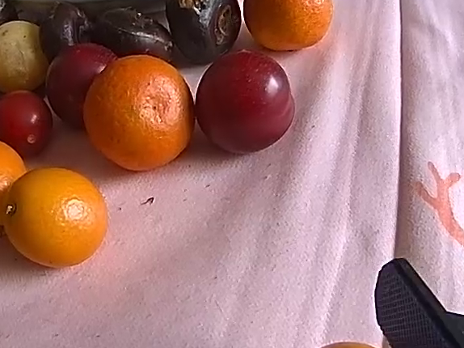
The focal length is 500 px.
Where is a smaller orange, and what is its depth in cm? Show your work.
Location: (288, 2)
Edge pixels: (242, 10), (332, 10)
Span in pixels = 332 - 242 = 90 px
Actual span: about 4.5 cm
Depth = focal length * actual span / span in pixels = 500 * 4.5 / 90 = 25.0 cm
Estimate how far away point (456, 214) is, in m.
0.164
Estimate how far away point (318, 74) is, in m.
0.237
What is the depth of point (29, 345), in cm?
15.2
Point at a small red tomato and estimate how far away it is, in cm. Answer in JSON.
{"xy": [19, 116], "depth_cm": 21.3}
